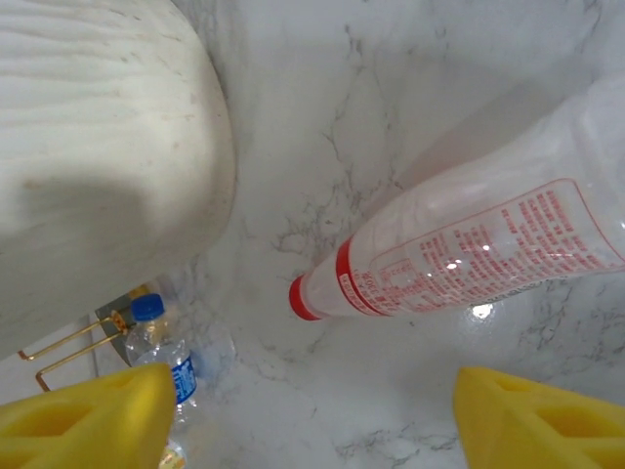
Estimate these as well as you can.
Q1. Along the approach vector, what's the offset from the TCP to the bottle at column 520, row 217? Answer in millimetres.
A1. Approx. 33 mm

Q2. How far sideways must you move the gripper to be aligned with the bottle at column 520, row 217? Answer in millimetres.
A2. Right 59 mm

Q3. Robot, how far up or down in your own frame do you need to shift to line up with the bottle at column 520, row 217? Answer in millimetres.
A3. Up 31 mm

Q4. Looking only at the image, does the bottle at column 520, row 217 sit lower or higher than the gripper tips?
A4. Higher

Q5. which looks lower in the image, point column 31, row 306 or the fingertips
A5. The fingertips

